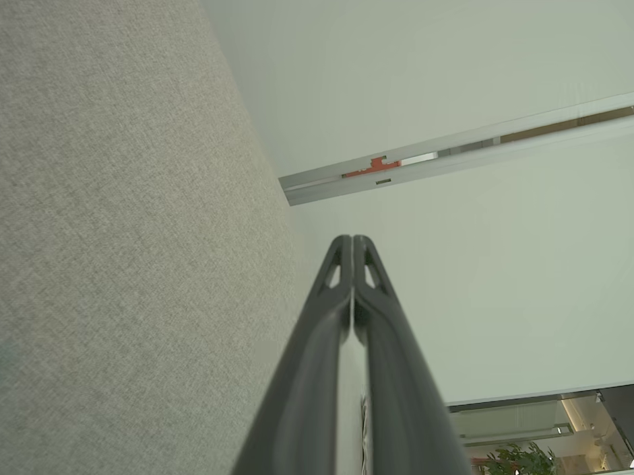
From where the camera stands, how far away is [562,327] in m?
0.911

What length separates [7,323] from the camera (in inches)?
5.49

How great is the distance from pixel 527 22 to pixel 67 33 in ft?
2.273

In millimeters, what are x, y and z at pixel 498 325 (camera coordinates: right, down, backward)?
(540, 263, -937)

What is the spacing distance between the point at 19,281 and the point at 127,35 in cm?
17.7

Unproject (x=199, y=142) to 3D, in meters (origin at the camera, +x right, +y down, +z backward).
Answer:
(-0.098, -0.080, -0.279)

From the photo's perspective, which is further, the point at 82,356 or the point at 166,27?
the point at 166,27

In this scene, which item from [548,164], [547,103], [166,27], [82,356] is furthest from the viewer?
[548,164]

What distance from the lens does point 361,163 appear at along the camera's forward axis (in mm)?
738

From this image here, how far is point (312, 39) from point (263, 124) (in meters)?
0.201

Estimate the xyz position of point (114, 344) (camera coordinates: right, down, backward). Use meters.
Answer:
(-0.106, 0.057, -0.180)

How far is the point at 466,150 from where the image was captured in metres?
0.686

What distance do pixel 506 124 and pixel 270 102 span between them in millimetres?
497

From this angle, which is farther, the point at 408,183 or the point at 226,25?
the point at 408,183

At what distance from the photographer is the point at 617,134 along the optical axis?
619mm

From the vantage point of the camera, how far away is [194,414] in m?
0.221

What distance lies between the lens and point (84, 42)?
0.631 ft

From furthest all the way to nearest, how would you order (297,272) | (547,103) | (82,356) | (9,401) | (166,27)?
1. (547,103)
2. (297,272)
3. (166,27)
4. (82,356)
5. (9,401)

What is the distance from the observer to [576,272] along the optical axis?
805 millimetres

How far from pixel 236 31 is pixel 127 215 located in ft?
1.901

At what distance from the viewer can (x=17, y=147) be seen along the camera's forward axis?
0.151 meters

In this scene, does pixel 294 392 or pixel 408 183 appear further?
pixel 408 183

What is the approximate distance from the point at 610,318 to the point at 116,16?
123.6 centimetres
